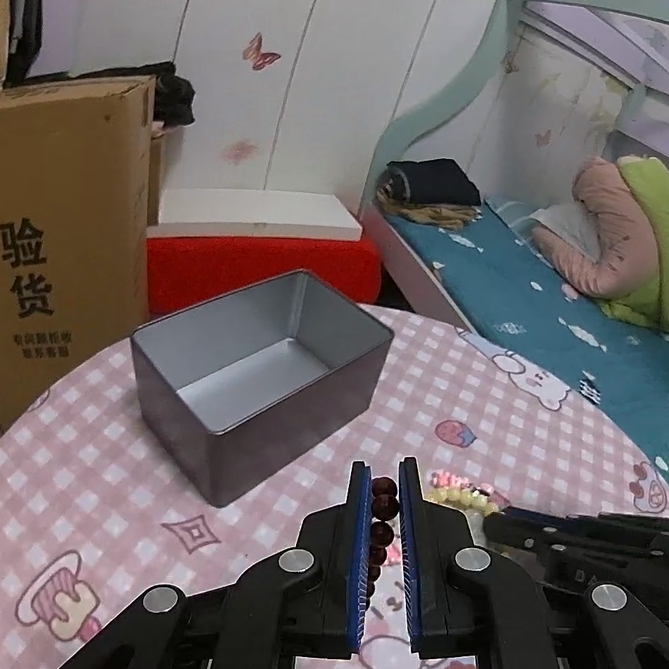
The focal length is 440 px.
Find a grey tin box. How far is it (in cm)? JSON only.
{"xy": [257, 372], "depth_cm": 31.6}
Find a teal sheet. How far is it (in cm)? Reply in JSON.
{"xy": [629, 369], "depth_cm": 111.5}
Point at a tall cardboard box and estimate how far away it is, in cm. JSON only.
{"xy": [39, 175], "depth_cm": 51.9}
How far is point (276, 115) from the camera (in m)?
1.249
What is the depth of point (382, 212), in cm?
145.9
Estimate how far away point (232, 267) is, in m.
1.205
